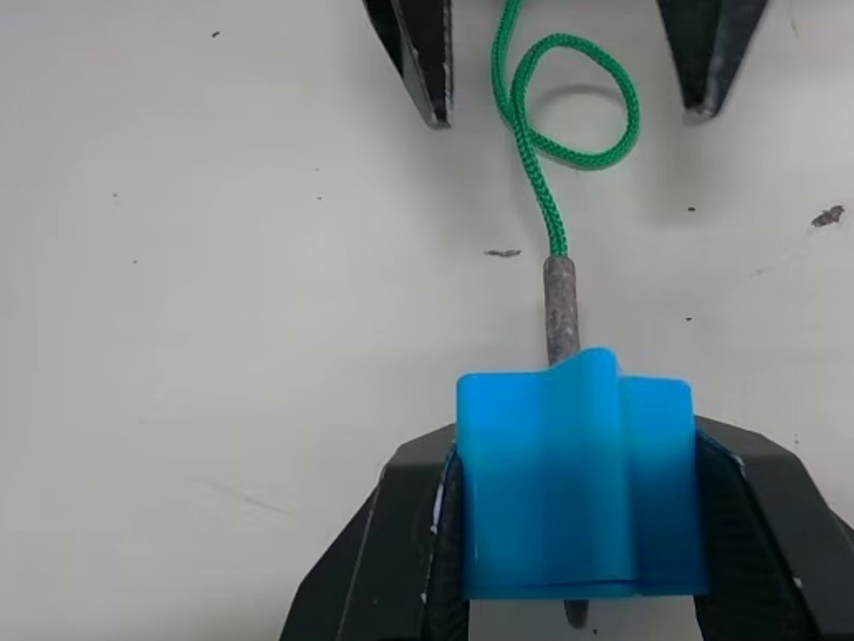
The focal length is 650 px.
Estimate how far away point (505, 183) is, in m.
0.119
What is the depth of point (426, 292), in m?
0.112
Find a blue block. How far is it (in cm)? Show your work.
Pixel: (573, 451)
Edges: (572, 358), (586, 596)
Apparent size = sqrt((586 - 572)^2 + (596 - 358)^2) = 238 px
True size ≈ 2.9 cm
Distance from the camera = focal length * true size / apparent size = 650 * 2.9 / 238 = 7.9 cm
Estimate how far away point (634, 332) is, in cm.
11.0
